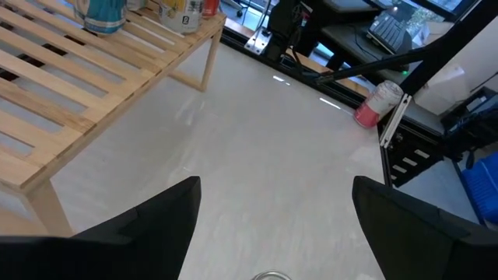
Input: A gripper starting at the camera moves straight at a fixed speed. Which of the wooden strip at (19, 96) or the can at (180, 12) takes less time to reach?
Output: the wooden strip
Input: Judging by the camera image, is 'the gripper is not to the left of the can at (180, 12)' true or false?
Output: true
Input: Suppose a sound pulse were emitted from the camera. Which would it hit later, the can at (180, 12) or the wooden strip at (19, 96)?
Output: the can
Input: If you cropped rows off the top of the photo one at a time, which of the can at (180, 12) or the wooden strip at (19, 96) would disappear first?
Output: the can
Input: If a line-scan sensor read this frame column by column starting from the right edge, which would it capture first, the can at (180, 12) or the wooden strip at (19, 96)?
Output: the can
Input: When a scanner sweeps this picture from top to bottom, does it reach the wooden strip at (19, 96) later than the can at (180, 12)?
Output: yes
